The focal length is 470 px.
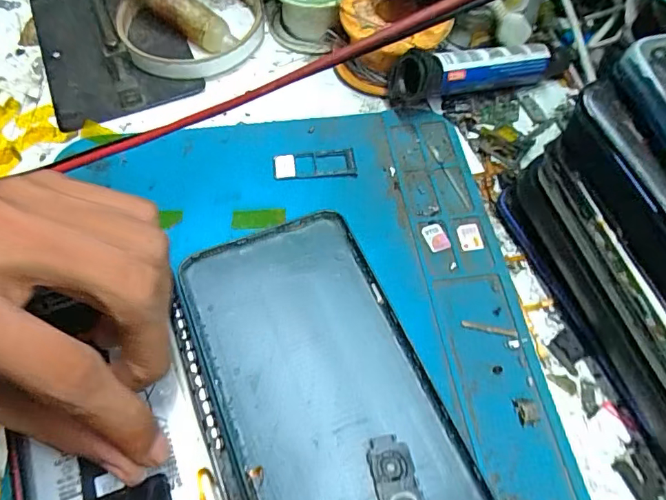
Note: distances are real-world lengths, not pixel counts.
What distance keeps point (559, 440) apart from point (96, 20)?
30.9 centimetres

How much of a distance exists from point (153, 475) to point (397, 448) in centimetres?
8.4

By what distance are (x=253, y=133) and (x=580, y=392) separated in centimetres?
17.6

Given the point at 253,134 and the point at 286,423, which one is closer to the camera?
the point at 286,423

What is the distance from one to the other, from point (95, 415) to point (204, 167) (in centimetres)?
13.6

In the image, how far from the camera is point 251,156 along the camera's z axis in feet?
0.73

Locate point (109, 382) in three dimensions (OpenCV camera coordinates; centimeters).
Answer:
(-6.0, 3.6, 11.6)

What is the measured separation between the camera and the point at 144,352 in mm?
122

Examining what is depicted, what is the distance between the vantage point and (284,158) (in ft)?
0.73

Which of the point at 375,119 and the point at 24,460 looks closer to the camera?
the point at 24,460

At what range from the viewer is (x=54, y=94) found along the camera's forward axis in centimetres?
23.4

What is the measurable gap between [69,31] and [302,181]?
17.6 centimetres

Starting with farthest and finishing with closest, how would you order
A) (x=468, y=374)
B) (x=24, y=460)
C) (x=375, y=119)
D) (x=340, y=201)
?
(x=375, y=119)
(x=340, y=201)
(x=468, y=374)
(x=24, y=460)

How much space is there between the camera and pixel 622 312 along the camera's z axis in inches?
6.71

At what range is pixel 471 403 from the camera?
0.18 m

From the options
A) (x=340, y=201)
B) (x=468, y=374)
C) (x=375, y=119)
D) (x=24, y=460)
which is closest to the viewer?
(x=24, y=460)

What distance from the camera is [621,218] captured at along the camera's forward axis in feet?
0.54

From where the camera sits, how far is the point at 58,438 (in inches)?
4.96

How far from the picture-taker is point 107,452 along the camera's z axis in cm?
12.6

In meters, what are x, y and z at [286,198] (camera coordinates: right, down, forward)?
(-0.023, -0.024, 0.215)

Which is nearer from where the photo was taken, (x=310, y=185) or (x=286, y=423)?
(x=286, y=423)

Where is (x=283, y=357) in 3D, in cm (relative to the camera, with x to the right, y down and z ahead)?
(-2.0, 4.2, 17.9)
